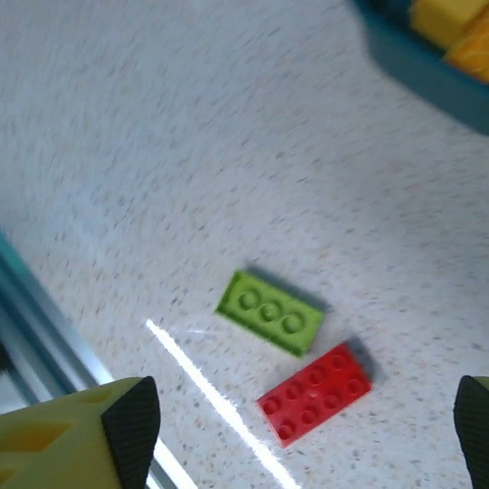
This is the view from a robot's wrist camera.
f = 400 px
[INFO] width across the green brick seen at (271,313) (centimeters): 3.1
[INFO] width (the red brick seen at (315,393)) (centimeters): 3.2
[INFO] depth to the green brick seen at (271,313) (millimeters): 254
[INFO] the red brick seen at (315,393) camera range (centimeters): 23.1
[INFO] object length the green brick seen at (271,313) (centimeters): 6.3
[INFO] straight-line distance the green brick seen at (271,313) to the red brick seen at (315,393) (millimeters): 56
